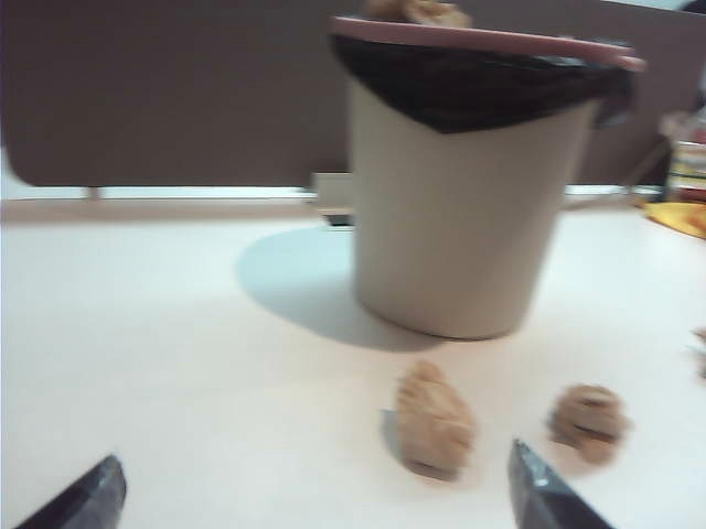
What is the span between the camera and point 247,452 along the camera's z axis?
1.062ft

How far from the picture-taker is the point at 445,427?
31.4cm

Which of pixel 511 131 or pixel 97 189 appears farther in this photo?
pixel 97 189

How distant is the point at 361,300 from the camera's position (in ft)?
1.676

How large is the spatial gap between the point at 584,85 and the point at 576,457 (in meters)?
0.257

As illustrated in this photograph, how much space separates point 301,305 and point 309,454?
196mm

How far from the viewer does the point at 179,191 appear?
780mm

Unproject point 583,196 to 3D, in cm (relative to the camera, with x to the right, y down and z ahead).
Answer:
(43.4, -13.6, 99.0)

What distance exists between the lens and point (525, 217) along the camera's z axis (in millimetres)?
416

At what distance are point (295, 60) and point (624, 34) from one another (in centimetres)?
59.4

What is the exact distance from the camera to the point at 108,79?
66.2cm

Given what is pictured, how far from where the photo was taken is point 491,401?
0.392 m

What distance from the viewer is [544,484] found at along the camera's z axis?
82 mm

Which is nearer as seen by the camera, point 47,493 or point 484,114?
point 47,493

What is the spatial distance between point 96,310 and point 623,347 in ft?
1.630

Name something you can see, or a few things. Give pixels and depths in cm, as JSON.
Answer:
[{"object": "white table", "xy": [167, 330], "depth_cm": 44.3}, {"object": "tan paper wad", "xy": [434, 420], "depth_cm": 31.8}]

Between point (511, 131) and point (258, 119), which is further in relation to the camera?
point (258, 119)

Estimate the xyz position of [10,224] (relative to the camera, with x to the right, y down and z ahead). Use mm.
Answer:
(-437, -52, 624)
